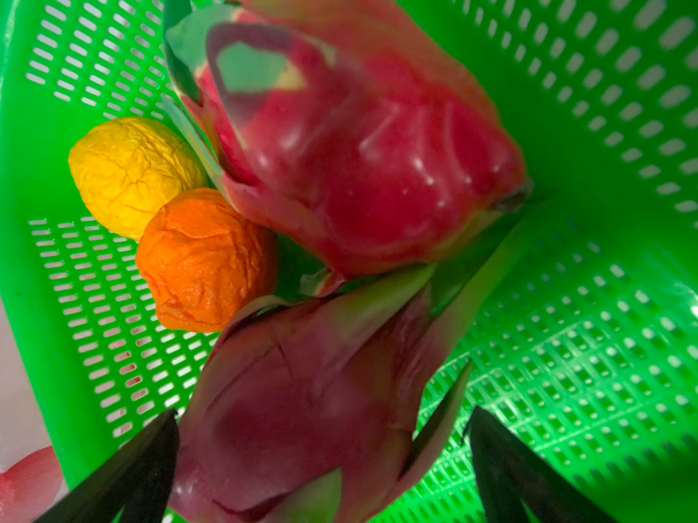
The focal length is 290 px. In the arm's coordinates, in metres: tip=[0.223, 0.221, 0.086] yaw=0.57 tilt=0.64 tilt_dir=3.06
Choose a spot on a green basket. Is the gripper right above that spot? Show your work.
Green basket: at (603, 344)
Where the gripper would land: (321, 424)
Gap right in the picture ≈ 0.086 m
Gap up in the picture ≈ 0.016 m
Picture right, in the arm's axes = (cos(yaw), sin(yaw)) = (cos(0.57), sin(0.57)) = (0.842, 0.540)
Picture up, in the arm's axes = (-sin(yaw), cos(yaw)) = (-0.540, 0.842)
Move = gap right × picture right + gap up × picture up = 0.086 × (0.842, 0.540) + 0.016 × (-0.540, 0.842) = (0.064, 0.060) m
Target = tip + move = (0.223, 0.221) + (0.064, 0.060) = (0.287, 0.281) m
Distance to move = √(0.064² + 0.060²) = 0.088 m
Lined up (within 0.02 m)? 0.088 ≥ 0.02, so no
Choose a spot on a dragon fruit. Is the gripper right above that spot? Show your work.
Dragon fruit: at (371, 157)
Where the gripper would land: (321, 424)
Gap right in the picture ≈ 0.021 m
Gap up in the picture ≈ 0.075 m
Picture right, in the arm's axes = (cos(yaw), sin(yaw)) = (cos(0.57), sin(0.57)) = (0.842, 0.540)
Picture up, in the arm's axes = (-sin(yaw), cos(yaw)) = (-0.540, 0.842)
Move = gap right × picture right + gap up × picture up = 0.021 × (0.842, 0.540) + 0.075 × (-0.540, 0.842) = (-0.023, 0.074) m
Target = tip + move = (0.223, 0.221) + (-0.023, 0.074) = (0.200, 0.295) m
Distance to move = √((-0.023)² + 0.074²) = 0.077 m
Lined up (within 0.02 m)? 0.077 ≥ 0.02, so no
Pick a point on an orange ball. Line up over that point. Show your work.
Orange ball: at (208, 256)
Where the gripper would land: (321, 424)
Gap right in the picture ≈ -0.066 m
Gap up in the picture ≈ 0.047 m
Picture right, in the arm's axes = (cos(yaw), sin(yaw)) = (cos(0.57), sin(0.57)) = (0.842, 0.540)
Picture up, in the arm's axes = (-sin(yaw), cos(yaw)) = (-0.540, 0.842)
Move = gap right × picture right + gap up × picture up = -0.066 × (0.842, 0.540) + 0.047 × (-0.540, 0.842) = (-0.081, 0.004) m
Target = tip + move = (0.223, 0.221) + (-0.081, 0.004) = (0.142, 0.225) m
Distance to move = √((-0.081)² + 0.004²) = 0.081 m
Lined up before the move (within 0.02 m)? 0.081 ≥ 0.02, so no
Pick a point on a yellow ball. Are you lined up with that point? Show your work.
Yellow ball: at (132, 164)
Where the gripper would land: (321, 424)
Gap right in the picture ≈ -0.128 m
Gap up in the picture ≈ 0.091 m
Picture right, in the arm's axes = (cos(yaw), sin(yaw)) = (cos(0.57), sin(0.57)) = (0.842, 0.540)
Picture up, in the arm's axes = (-sin(yaw), cos(yaw)) = (-0.540, 0.842)
Move = gap right × picture right + gap up × picture up = -0.128 × (0.842, 0.540) + 0.091 × (-0.540, 0.842) = (-0.157, 0.008) m
Target = tip + move = (0.223, 0.221) + (-0.157, 0.008) = (0.066, 0.229) m
Distance to move = √((-0.157)² + 0.008²) = 0.157 m
Lined up (within 0.02 m)? 0.157 ≥ 0.02, so no
